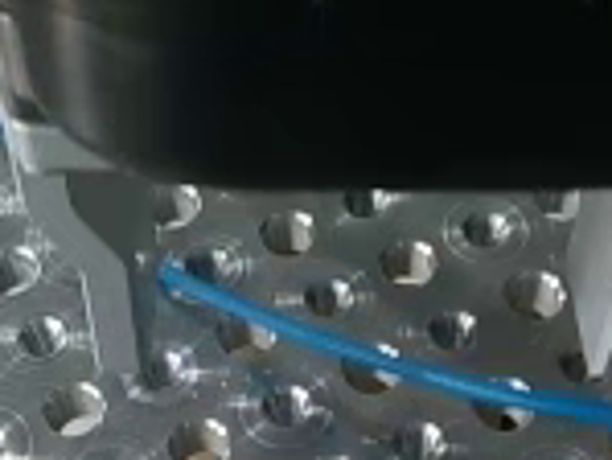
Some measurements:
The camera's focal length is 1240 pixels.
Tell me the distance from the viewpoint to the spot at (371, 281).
195 mm
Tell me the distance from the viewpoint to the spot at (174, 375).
187 mm
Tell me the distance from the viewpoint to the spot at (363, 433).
180 mm
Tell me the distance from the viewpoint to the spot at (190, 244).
201 mm
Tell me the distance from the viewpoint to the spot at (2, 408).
185 mm
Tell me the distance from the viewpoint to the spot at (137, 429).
182 mm
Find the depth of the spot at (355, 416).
182 mm
